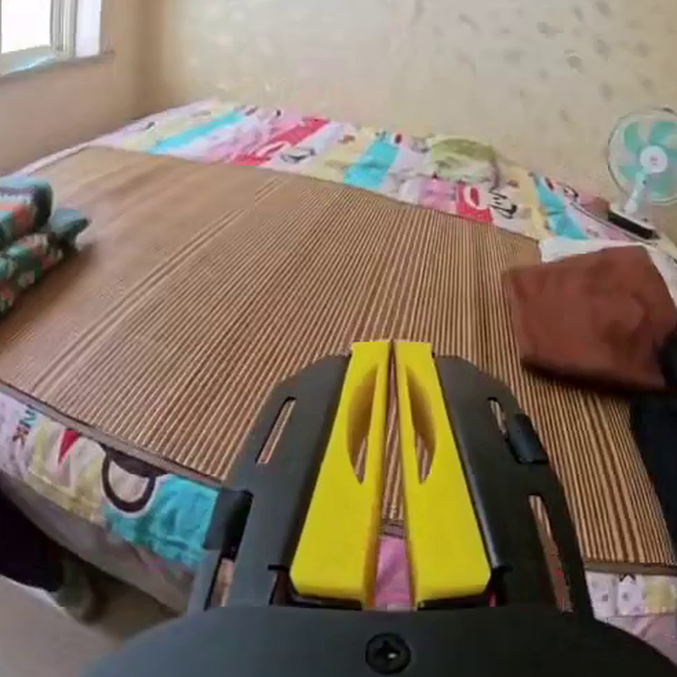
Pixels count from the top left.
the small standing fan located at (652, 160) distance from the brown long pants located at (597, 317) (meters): 1.043
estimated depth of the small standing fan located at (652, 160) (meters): 0.952
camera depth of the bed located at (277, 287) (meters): 0.551
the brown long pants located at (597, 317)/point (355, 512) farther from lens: brown long pants located at (597, 317)
